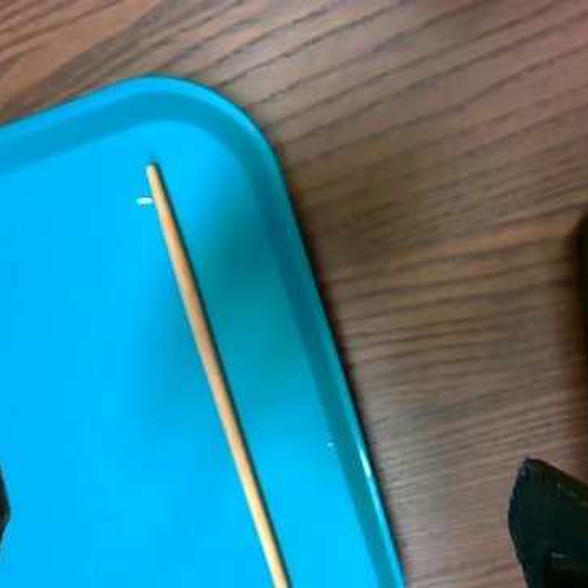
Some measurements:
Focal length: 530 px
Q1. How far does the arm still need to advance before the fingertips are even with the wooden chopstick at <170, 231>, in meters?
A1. 0.139 meters

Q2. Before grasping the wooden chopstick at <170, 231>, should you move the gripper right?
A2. No

